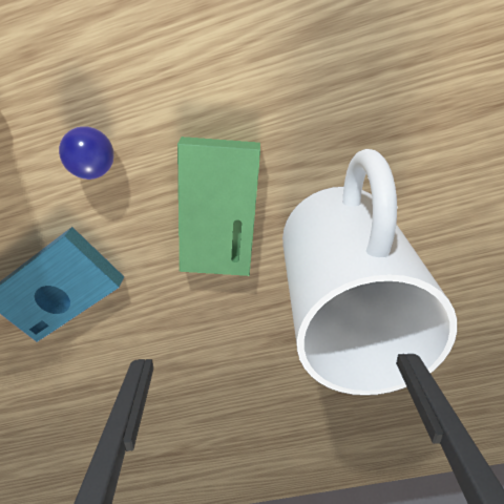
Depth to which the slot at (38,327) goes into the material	0.2 inches
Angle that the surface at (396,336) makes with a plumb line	0 deg
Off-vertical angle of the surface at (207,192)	90 deg
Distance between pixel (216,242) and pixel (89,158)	3.4 inches
